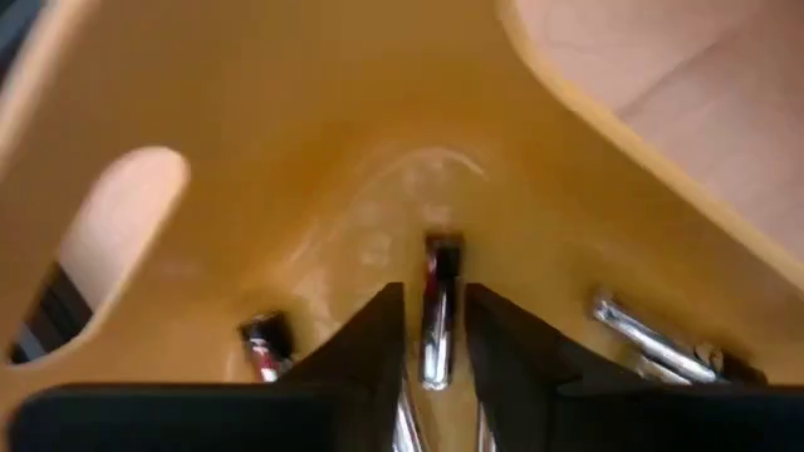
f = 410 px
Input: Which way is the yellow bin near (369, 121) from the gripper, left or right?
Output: left
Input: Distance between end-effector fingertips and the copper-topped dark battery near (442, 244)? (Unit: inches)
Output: roughly 0.6 inches
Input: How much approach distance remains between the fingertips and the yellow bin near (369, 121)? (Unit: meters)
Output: roughly 0.014 meters
